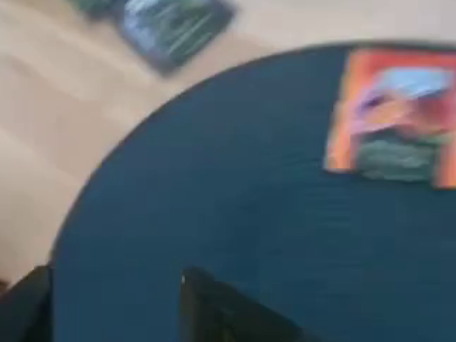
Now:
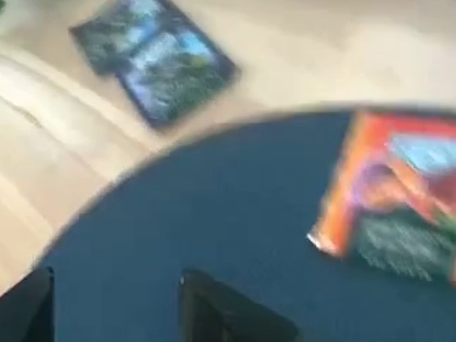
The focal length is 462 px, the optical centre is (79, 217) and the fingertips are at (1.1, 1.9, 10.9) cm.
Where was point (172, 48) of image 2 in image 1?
out of view
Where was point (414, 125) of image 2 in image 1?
[400, 57]
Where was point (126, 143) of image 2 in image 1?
[135, 87]
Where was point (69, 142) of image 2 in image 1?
[73, 90]
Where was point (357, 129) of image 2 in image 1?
[354, 63]
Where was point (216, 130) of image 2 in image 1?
[224, 71]
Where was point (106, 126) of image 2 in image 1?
[109, 71]
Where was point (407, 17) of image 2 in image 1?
out of view
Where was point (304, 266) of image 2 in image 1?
[317, 186]
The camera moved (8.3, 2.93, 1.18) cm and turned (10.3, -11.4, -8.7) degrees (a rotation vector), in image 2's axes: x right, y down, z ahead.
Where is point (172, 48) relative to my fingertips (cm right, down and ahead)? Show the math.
Same point in image 1: out of view, so can't triangulate
Depth ≈ 32.0 cm
Right of the camera = (x - centre x) · depth / focal length = (172 - 79) · 32.0 / 462 = 6.4 cm
Down from the camera = (y - centre y) · depth / focal length = (48 - 217) · 32.0 / 462 = -11.7 cm
From the fingertips = (right, down, depth) - fingertips = (6.4, -11.7, 32.0) - (1.1, 1.9, 10.9) = (5.3, -13.6, 21.1) cm
Would the fingertips close on that exact spot? no
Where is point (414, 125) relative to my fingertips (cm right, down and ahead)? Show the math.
Same point in image 1: (400, 57)
Lens distortion: small
Corrected for the turn = (400, 57) rotated by (-10.3, 11.4, 8.7) degrees = (561, 189)
Shift in x = 561 - 414 = 147 px
Pixels from centre = 561 - 79 = 482 px
Depth = (focal length · move right - pixels from centre · move ahead) / shift = (462 · 8.3 - 482 · 1.18) / 147 = (3834.6 - 568.76) / 147 = 3265.84 / 147 = 22.2 cm
Right of the camera ≈ 16.3 cm
Down from the camera ≈ -4.5 cm
From the fingertips = (right, down, depth) - fingertips = (16.3, -4.5, 22.2) - (1.1, 1.9, 10.9) = (15.2, -6.4, 11.3) cm
Would the fingertips close on that exact spot? no
